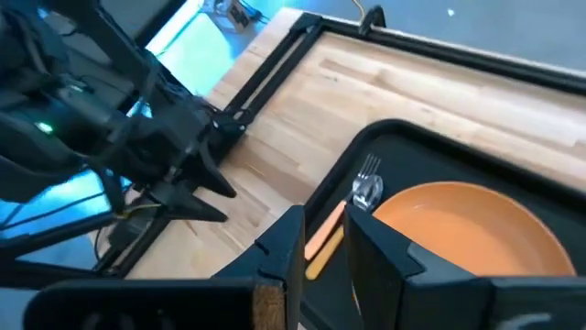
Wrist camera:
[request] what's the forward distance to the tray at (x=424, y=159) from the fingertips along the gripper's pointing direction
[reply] about 361 mm
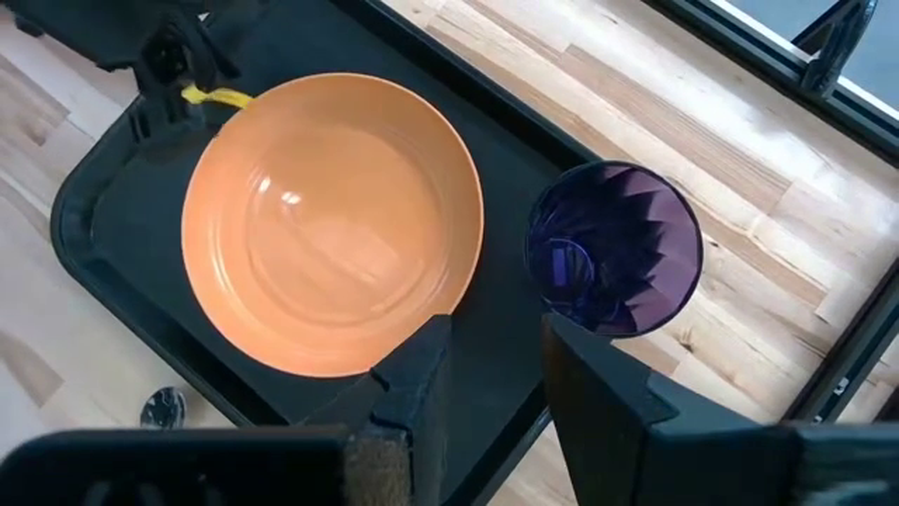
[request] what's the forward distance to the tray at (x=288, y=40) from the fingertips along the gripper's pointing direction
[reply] about 375 mm
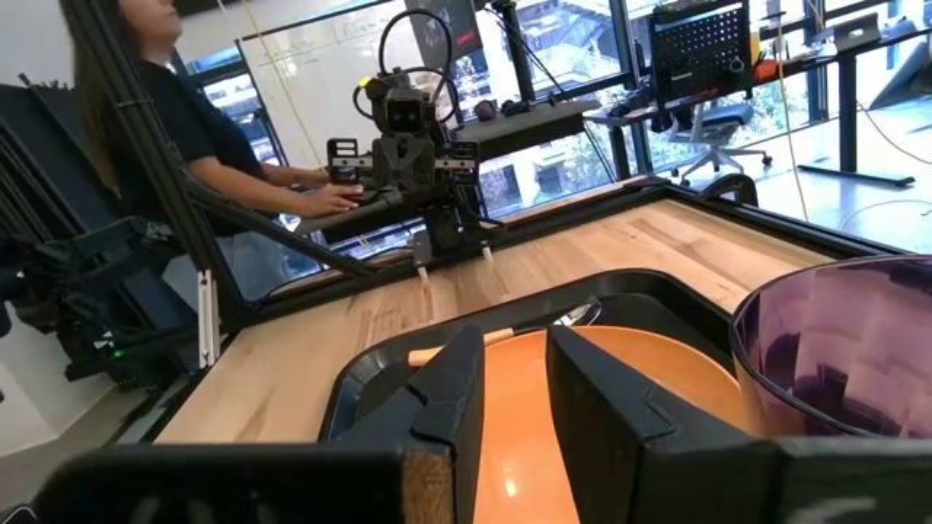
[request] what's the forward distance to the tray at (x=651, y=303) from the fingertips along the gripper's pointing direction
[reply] about 341 mm
